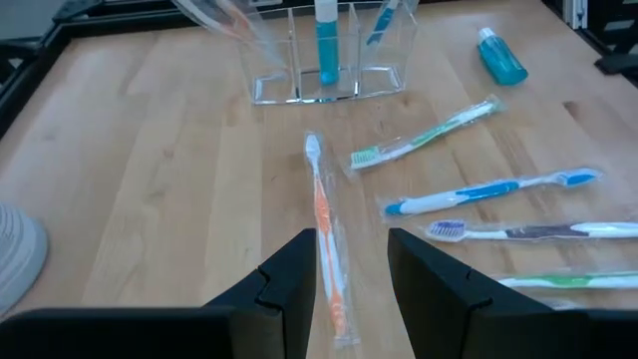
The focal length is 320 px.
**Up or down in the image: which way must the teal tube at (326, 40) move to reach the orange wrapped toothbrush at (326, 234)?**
down

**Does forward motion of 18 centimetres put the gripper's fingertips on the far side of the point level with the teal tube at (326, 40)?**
no

